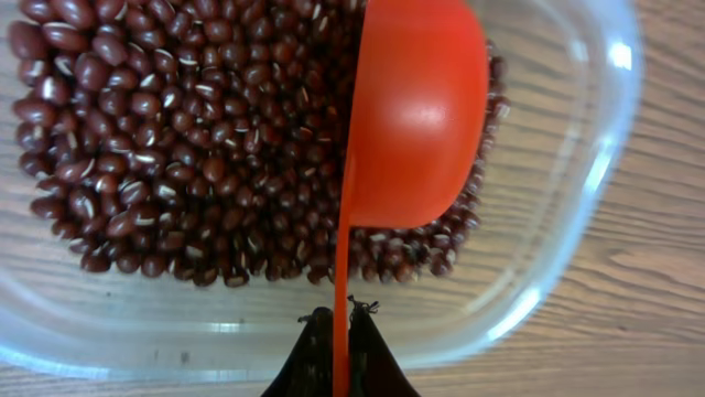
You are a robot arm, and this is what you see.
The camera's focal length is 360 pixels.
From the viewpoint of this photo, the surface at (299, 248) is 5 inches away.
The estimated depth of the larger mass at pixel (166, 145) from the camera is 4 inches.
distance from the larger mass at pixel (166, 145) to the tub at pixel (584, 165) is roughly 8 inches
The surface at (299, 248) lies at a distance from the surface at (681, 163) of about 10 inches.
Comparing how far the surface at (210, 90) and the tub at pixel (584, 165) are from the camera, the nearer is the surface at (210, 90).
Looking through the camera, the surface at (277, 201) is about 5 inches away.
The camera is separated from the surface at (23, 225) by 5 inches.
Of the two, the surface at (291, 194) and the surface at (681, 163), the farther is the surface at (681, 163).
